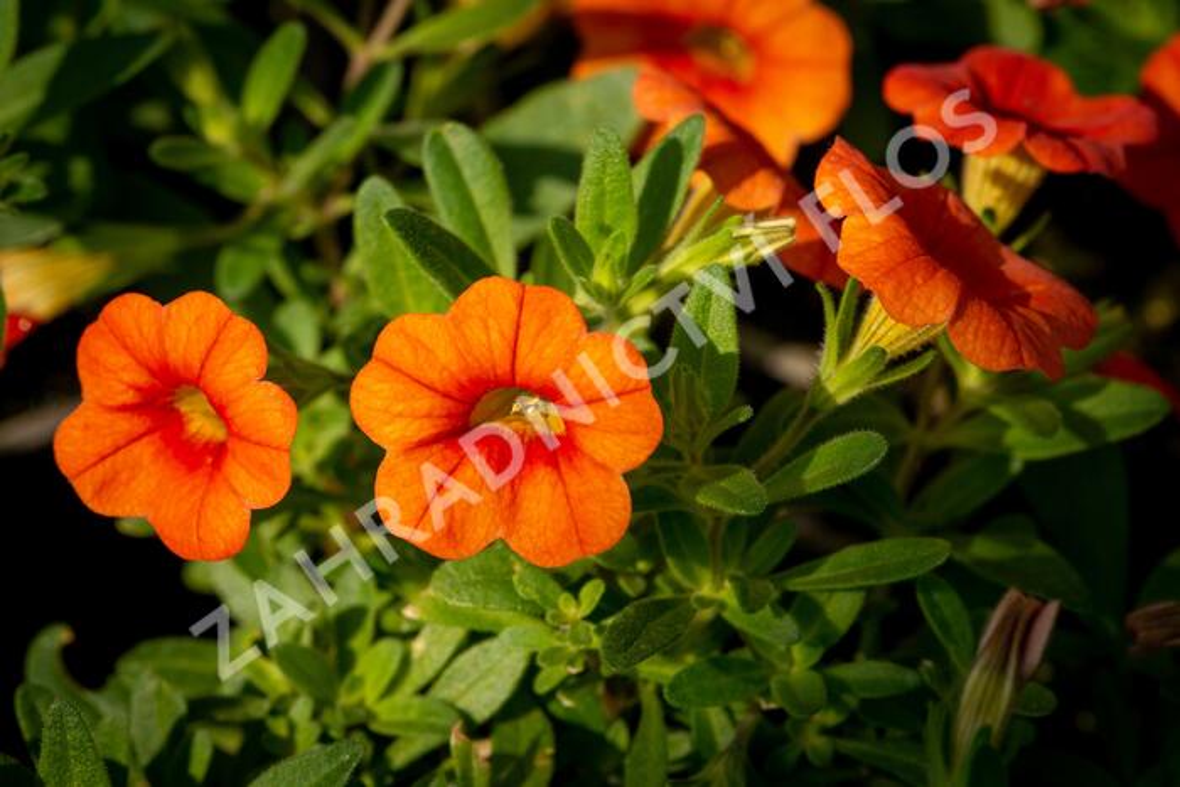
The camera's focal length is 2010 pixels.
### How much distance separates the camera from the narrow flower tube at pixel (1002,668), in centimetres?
The depth is 19.7 cm.

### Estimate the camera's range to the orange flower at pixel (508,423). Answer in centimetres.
Roughly 19.1 cm from the viewpoint.

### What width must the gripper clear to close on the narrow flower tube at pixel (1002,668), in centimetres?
0.6 cm, roughly.

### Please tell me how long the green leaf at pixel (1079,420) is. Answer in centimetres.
I'd put the green leaf at pixel (1079,420) at 2.5 cm.

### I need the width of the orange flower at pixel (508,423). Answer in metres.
That'd be about 0.025 m.

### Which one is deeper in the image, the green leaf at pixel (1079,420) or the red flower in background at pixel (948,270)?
The green leaf, I'd say.

